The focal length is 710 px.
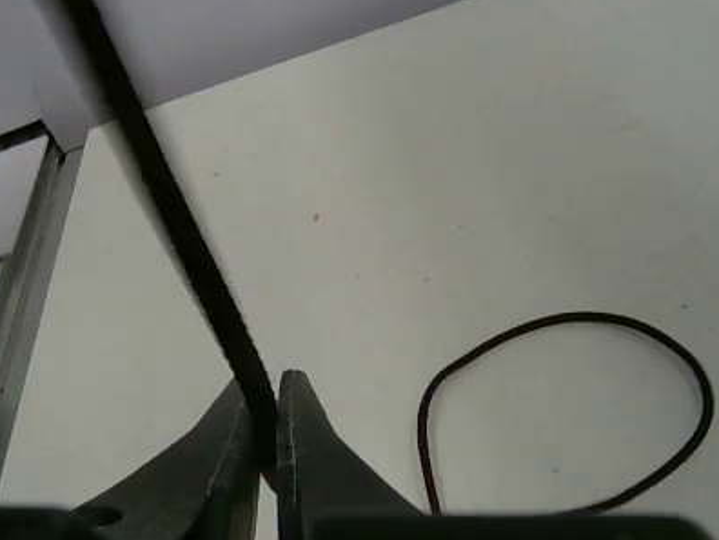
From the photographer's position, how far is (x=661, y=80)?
49.6 centimetres

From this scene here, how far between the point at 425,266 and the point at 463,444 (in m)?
0.126

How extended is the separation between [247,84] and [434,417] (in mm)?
421

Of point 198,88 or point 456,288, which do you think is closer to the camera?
point 456,288

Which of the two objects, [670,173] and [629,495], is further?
[670,173]

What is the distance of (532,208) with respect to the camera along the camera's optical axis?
17.22 inches

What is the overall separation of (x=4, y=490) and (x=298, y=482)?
14.36 inches

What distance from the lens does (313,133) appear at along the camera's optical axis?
22.33 inches

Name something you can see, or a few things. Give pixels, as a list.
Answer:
- cord (157, 208)

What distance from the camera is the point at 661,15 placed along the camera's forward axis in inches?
21.89

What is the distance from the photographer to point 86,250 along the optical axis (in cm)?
53.6

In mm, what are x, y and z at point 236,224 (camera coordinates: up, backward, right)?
(32, -507, -88)

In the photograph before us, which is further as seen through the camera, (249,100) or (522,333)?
(249,100)

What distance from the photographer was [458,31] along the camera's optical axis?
0.625m

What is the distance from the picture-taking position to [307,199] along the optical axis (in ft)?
1.661

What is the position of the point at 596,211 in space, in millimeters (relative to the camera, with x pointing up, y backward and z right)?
(33, -421, 135)

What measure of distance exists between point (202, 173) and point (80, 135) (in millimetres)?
231

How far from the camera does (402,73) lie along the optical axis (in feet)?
1.964
